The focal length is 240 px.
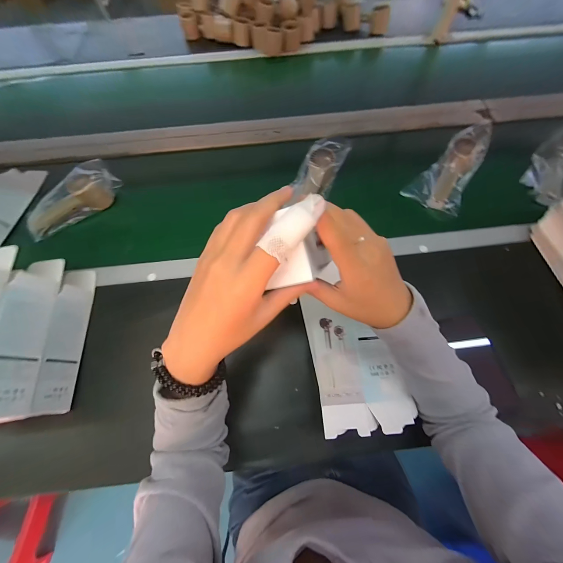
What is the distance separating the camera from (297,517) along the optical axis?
36.3 centimetres

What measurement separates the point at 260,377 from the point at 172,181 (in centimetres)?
65.7

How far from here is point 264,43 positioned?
753mm

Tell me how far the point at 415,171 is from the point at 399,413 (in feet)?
1.784

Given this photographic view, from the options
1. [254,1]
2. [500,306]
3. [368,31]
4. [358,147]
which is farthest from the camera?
[368,31]

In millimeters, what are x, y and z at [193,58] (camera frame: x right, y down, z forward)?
(-310, -790, 863)

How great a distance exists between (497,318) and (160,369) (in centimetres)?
56.9

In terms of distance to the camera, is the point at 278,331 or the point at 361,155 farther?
the point at 361,155

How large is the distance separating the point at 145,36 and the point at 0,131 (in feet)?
1.989

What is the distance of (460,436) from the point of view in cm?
26.6

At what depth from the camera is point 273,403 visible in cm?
44.5

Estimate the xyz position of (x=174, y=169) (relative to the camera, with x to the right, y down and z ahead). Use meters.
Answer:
(-0.328, -0.346, 0.752)

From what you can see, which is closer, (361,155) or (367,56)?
(361,155)

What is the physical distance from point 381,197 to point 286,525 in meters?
0.681

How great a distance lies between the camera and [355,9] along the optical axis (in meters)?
0.756

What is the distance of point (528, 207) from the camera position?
20.63 inches

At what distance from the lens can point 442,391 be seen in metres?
0.269

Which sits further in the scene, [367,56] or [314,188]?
[367,56]

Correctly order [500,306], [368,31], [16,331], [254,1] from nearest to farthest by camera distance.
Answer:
[16,331] → [500,306] → [254,1] → [368,31]

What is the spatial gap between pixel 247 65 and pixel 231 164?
1.247ft

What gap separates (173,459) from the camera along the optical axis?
26.0 cm

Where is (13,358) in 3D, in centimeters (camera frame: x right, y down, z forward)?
(-33.9, 9.7, 31.0)

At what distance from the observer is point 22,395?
308 mm
